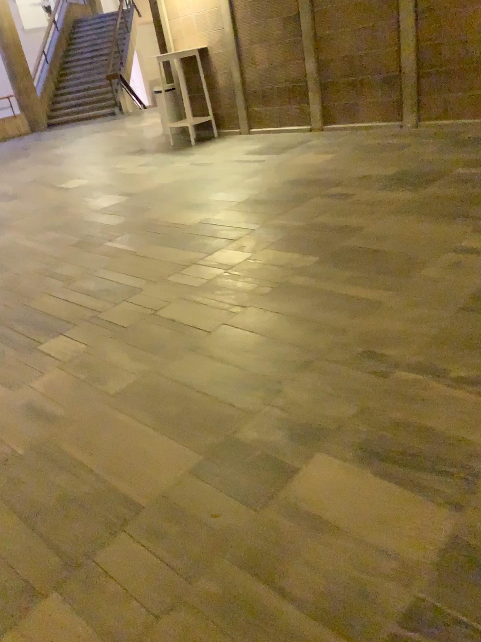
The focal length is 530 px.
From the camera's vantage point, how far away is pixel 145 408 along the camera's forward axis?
2057 mm

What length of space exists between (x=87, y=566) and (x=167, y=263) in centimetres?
224

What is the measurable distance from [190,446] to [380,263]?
1587mm

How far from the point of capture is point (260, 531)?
57.1 inches

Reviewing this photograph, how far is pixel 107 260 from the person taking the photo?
370 centimetres

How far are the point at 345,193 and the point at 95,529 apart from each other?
3258mm

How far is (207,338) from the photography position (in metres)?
2.47

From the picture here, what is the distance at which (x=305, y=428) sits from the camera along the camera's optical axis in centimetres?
180

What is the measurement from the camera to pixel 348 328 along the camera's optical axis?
2.33m

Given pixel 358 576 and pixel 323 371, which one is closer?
pixel 358 576

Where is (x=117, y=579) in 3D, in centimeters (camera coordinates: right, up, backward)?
(-32, -70, -140)

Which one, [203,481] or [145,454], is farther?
[145,454]

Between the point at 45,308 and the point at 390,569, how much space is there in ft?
8.15

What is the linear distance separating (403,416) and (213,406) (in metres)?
0.68

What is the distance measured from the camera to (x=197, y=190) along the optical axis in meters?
4.96

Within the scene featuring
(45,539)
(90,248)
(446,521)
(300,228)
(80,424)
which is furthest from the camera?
(90,248)

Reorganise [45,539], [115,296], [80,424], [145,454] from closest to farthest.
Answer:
[45,539], [145,454], [80,424], [115,296]

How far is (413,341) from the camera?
2146 millimetres

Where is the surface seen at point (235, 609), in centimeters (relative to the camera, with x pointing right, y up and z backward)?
(-1, -70, -126)

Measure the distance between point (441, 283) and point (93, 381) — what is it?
1669mm

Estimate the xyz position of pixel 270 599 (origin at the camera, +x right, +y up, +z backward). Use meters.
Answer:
(0.07, -0.68, -1.27)

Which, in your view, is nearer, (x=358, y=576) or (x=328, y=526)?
(x=358, y=576)

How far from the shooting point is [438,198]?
12.0 ft
